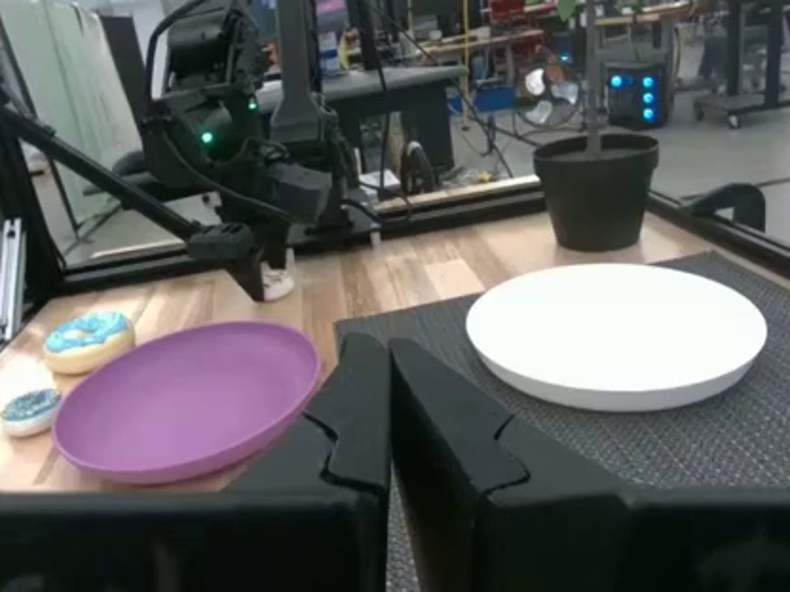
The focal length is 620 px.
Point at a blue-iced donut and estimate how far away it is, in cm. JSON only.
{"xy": [94, 336], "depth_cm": 55.4}
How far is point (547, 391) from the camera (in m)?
0.388
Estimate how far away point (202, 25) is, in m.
0.525
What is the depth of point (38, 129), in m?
0.714
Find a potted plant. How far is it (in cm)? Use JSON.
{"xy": [597, 166], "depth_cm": 57.4}
